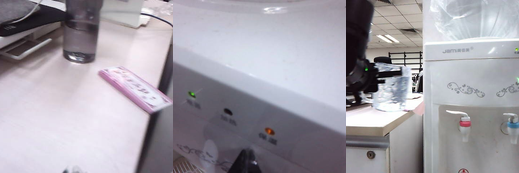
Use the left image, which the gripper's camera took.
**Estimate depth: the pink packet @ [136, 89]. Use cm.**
36.4

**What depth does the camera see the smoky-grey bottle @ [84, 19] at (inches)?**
15.6

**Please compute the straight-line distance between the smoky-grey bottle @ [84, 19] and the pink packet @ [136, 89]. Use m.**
0.160

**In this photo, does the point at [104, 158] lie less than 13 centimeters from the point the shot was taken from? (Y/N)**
N.

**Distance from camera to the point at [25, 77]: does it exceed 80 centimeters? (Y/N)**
N.

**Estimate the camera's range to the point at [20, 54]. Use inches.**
16.1

